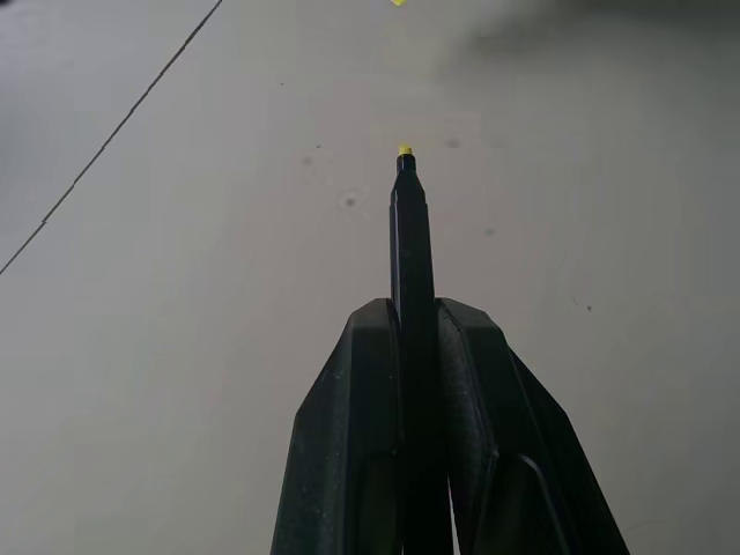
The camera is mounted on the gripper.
Query: From the camera, how far is the marker @ (x=412, y=249), in inches?
Result: 3.8
Query: How far back is point (x=6, y=272) relative to point (x=471, y=424), as seen by the camera, in inches?
Result: 5.9
Query: How far away does point (x=496, y=401) sit from the point where this was shot, in inches?
Result: 2.5
Query: In the actual world, the marker @ (x=412, y=249) is how far from point (x=471, y=424), in inches?
Result: 1.6
Query: If I'm looking through this camera, how far away is point (x=350, y=346), in inches?
Result: 2.8
Query: Please report the distance between the lens and point (x=389, y=406). In inches, please.
Result: 2.5
Query: Please report the distance between the lens and point (x=478, y=426). In inches, please.
Result: 2.4
Query: what is distance of point (x=392, y=416) to the camera
In inches, please.
Result: 2.5
